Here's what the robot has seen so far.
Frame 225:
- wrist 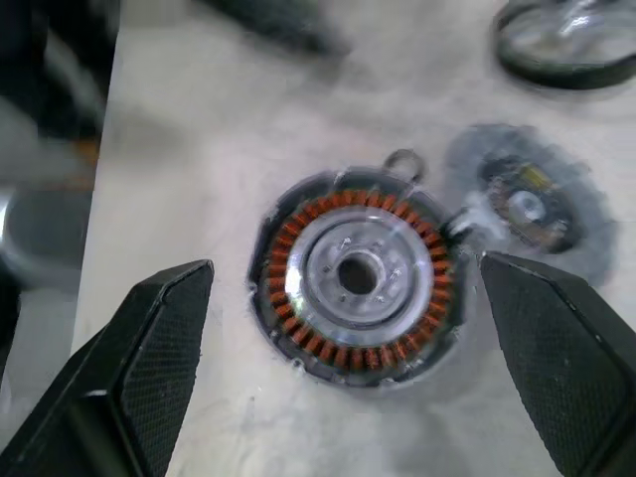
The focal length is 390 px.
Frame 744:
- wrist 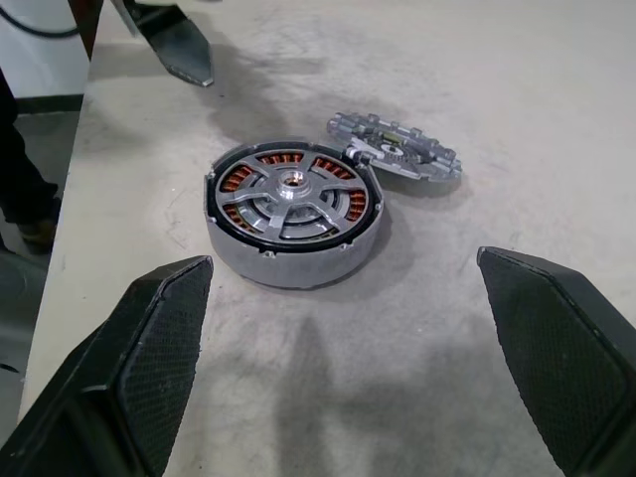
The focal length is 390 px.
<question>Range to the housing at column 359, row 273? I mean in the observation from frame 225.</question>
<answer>17.2 centimeters</answer>
